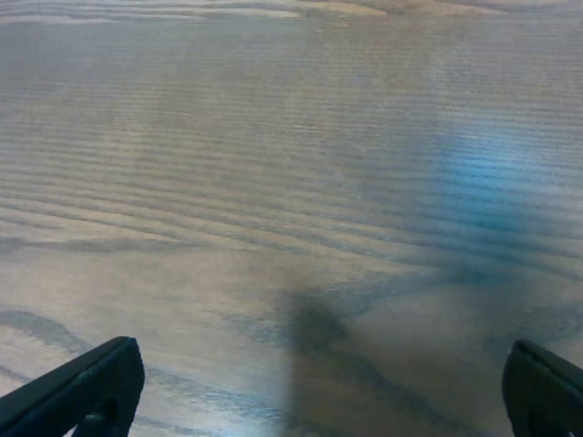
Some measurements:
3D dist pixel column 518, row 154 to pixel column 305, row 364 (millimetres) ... 154
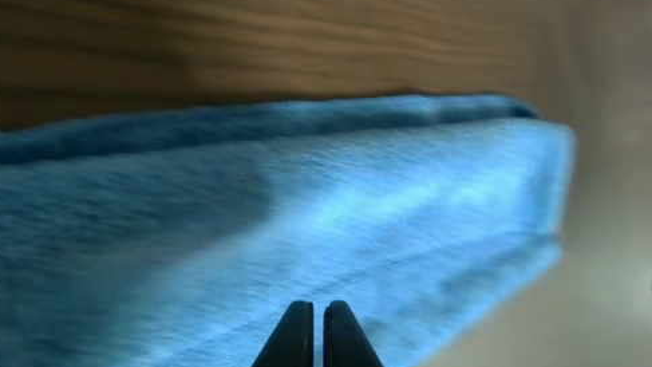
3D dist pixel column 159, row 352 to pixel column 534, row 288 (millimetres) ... 287
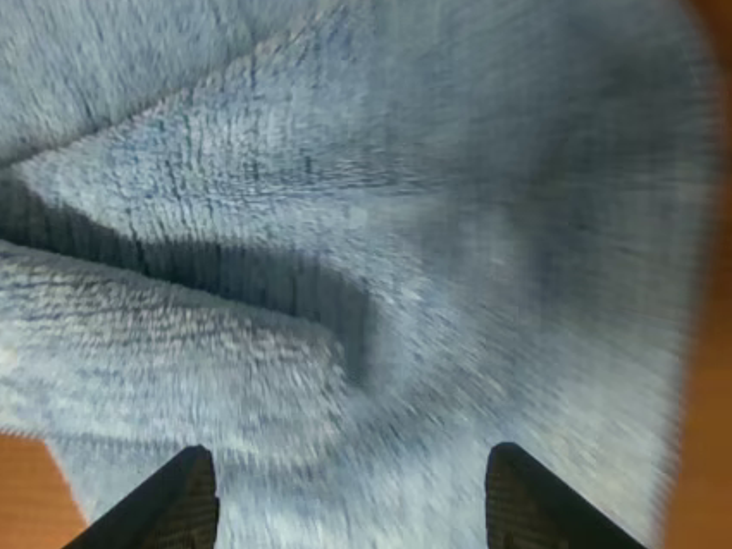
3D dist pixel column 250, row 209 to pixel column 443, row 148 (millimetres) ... 56
